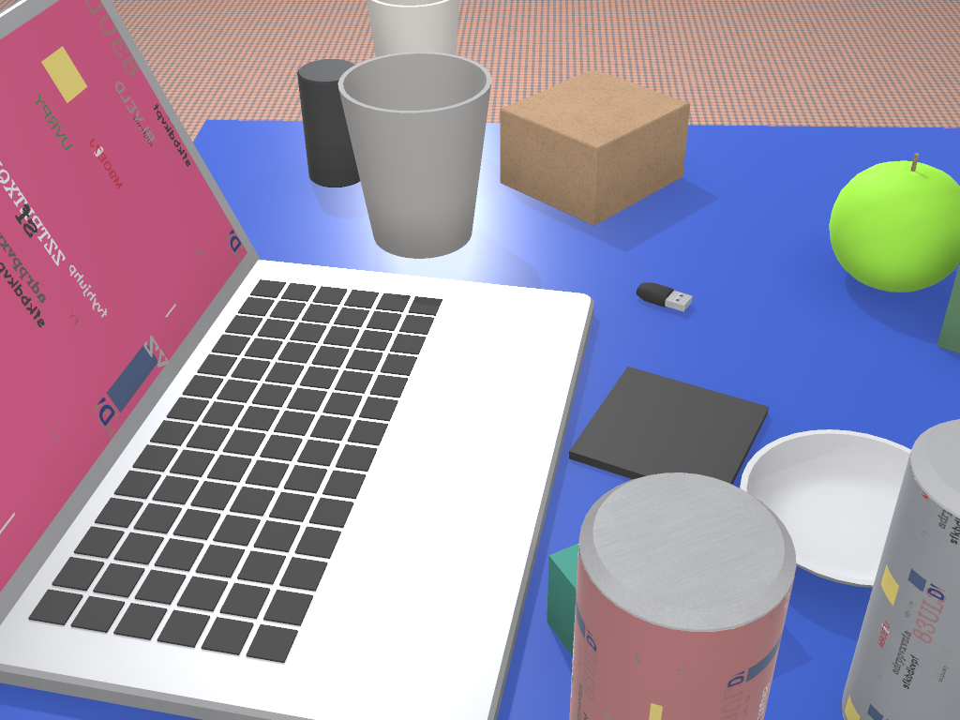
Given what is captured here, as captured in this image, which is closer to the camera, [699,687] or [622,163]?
[699,687]

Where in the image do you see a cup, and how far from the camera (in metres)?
(418,147), 0.658 metres

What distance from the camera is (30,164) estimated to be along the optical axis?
0.534 metres

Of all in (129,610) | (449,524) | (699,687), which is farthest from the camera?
(449,524)

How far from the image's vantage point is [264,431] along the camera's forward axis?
56.2 centimetres

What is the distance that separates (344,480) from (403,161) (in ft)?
0.717

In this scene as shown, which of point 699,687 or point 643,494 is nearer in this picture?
point 699,687

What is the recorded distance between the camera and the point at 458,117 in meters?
0.654

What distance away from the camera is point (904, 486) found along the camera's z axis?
1.208 ft

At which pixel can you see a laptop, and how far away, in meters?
(245, 428), 0.564 meters

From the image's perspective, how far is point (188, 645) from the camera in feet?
1.492

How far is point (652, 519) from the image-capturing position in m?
0.354

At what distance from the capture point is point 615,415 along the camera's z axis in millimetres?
579

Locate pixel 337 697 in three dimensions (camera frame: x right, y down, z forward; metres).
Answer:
(-0.054, 0.129, 0.435)

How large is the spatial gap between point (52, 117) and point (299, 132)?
323 mm

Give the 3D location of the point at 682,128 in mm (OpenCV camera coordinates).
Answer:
(137, -156, 769)

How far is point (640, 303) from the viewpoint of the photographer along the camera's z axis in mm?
671

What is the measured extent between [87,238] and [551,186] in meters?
0.316

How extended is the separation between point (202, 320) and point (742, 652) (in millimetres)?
391
